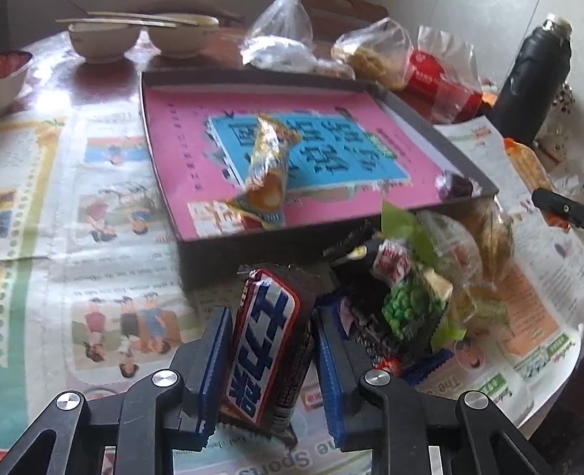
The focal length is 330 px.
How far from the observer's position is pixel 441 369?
6.90 inches

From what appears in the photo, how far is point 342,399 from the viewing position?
71 mm

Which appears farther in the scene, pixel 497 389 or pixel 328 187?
pixel 328 187

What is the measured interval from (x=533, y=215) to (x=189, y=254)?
0.450 m

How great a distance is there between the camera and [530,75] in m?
0.401

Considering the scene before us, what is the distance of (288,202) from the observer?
0.229 metres

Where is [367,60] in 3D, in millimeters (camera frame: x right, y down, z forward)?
(133, -302, 494)

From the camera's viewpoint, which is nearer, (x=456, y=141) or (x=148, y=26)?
(x=148, y=26)

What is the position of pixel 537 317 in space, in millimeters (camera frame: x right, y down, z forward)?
(224, 73, 230)

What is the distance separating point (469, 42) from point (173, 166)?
3.763 ft

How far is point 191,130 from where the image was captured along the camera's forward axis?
260mm

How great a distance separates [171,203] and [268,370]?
0.441 feet

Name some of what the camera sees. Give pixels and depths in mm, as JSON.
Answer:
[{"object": "green pea packet", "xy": [414, 309], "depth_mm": 147}, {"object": "gold-wrapped snack", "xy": [266, 166], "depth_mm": 203}, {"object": "dark tray", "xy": [435, 134], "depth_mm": 342}]

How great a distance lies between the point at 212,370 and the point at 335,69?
1.411ft

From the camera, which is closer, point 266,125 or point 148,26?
point 266,125

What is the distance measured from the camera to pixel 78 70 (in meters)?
0.338

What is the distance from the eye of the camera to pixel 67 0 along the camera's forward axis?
0.751 meters

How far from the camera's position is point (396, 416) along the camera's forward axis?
63 millimetres
